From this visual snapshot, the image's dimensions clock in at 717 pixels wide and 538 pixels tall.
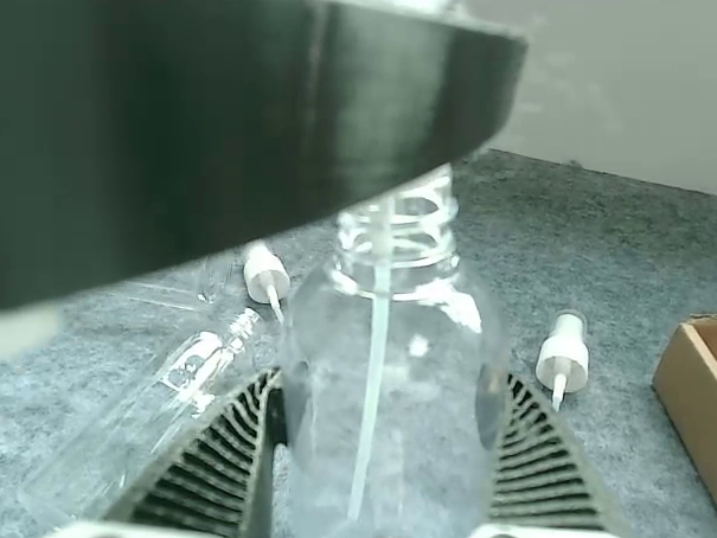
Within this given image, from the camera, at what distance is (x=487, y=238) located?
1.155 ft

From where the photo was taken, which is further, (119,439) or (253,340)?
(253,340)

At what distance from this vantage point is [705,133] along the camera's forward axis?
1.258 ft

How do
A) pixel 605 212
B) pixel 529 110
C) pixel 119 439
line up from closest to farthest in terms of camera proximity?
pixel 119 439
pixel 605 212
pixel 529 110

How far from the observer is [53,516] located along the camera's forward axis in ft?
0.673

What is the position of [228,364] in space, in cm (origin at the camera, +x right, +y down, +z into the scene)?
(-6.4, 4.7, 26.6)

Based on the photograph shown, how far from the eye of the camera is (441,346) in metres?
0.093

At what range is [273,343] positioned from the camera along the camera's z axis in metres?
0.278

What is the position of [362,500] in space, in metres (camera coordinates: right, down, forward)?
(0.001, 0.047, 0.107)

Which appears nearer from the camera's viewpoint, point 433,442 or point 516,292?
point 433,442

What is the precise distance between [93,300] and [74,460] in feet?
0.327

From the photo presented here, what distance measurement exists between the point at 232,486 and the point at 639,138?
0.412 meters

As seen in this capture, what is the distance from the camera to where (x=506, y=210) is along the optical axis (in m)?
0.378

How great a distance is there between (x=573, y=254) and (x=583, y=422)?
13.2 centimetres

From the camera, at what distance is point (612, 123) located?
404 millimetres

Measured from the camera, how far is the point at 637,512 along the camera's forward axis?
0.211m

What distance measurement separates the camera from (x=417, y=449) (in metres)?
0.099

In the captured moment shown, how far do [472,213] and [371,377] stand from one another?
296 mm

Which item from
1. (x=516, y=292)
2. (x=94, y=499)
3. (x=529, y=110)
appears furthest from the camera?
(x=529, y=110)

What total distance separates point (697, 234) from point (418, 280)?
35.2cm

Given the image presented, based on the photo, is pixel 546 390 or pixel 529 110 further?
pixel 529 110

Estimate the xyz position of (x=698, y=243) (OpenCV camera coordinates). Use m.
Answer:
(0.228, -0.017, 0.354)

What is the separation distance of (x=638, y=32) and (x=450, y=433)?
37.1cm
